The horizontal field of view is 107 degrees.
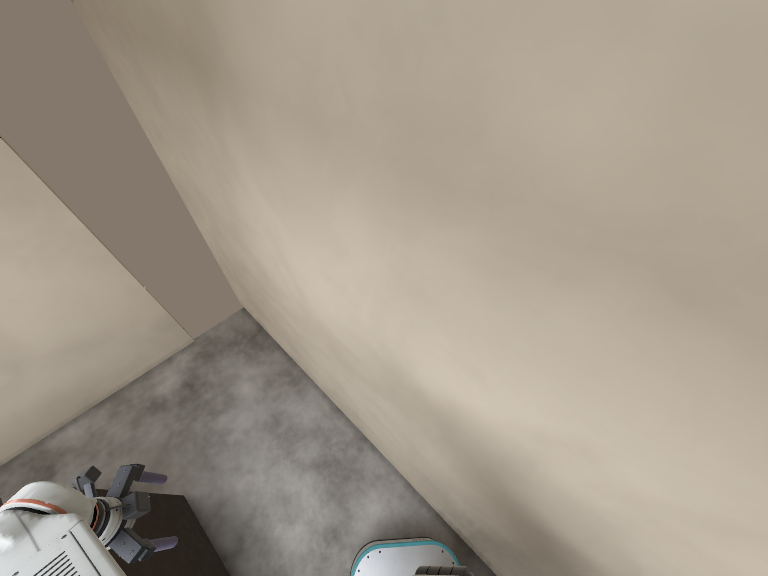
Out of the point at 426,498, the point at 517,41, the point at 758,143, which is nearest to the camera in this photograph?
the point at 758,143

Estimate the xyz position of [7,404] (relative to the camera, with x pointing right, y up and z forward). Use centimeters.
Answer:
(-184.9, -57.2, 139.4)

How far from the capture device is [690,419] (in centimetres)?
30.3

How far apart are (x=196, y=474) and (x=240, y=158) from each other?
1763 millimetres

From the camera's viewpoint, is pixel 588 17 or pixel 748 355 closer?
pixel 588 17

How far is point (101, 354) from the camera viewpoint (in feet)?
5.257

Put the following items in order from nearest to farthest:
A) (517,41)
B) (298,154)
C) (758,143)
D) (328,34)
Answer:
(758,143) → (517,41) → (328,34) → (298,154)

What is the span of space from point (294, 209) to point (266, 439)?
1.604 m

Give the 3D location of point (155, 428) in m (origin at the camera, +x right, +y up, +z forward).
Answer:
(-1.375, -0.845, 1.707)

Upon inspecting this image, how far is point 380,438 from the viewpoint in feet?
4.899

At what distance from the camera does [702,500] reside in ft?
1.150

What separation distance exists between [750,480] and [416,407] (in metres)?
0.649

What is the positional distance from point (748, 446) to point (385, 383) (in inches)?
29.81

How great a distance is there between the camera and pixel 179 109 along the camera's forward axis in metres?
0.810

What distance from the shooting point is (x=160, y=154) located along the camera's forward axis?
1.278m

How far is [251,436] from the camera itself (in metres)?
1.722

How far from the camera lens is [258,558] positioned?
1403 millimetres

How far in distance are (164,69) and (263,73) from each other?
49.2 centimetres

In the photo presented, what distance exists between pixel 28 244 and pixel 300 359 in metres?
1.282

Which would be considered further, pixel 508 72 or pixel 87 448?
pixel 87 448

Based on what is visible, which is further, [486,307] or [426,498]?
[426,498]

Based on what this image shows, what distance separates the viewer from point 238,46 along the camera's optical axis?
47.0cm

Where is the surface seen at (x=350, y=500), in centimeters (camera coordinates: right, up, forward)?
(-18.6, -117.7, 157.2)
